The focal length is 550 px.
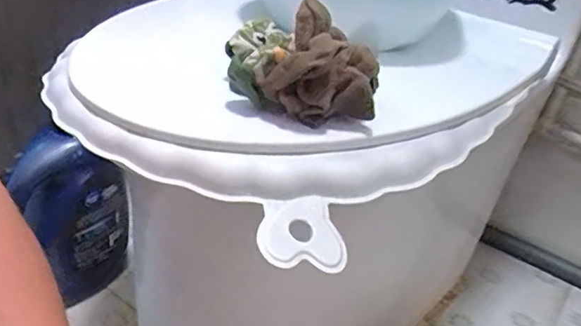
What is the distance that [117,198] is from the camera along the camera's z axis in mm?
739

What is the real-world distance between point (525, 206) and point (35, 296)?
0.923 metres

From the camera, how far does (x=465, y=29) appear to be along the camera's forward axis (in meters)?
0.612

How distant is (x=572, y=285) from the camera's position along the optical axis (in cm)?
101.8

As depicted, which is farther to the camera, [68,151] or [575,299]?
[575,299]

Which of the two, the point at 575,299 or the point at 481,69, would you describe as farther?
the point at 575,299

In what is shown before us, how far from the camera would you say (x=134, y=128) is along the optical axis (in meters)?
0.373

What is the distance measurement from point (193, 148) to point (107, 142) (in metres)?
0.063

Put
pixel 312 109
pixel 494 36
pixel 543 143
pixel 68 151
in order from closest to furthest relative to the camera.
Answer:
pixel 312 109
pixel 494 36
pixel 68 151
pixel 543 143

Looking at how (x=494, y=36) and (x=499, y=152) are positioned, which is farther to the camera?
(x=499, y=152)

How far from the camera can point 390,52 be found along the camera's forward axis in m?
0.547

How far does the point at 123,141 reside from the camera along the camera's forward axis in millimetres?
373

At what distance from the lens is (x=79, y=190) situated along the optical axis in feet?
2.269

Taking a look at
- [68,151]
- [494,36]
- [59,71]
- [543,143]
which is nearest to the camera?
[59,71]

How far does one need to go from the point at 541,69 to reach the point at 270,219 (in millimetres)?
372

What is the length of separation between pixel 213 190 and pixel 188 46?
543mm

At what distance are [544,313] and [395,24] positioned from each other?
2.028ft

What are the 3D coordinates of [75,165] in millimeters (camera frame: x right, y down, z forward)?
(-279, 3, 689)

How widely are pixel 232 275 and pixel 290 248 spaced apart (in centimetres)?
30.6

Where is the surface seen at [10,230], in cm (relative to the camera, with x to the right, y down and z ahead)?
(-17.3, 4.1, 32.2)

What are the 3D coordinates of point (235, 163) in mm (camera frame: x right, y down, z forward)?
(-38, 0, 374)

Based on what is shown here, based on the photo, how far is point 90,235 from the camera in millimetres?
726

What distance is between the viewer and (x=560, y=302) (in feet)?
3.142
